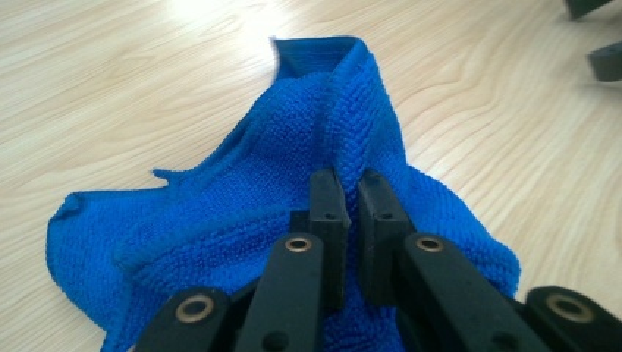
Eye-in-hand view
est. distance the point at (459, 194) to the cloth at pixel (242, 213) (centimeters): 11.0
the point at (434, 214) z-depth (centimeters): 11.6
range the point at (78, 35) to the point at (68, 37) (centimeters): 0.7
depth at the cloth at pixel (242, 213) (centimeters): 12.6
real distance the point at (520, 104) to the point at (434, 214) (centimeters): 13.2
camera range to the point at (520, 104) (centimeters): 19.7
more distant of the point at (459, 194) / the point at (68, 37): point at (68, 37)
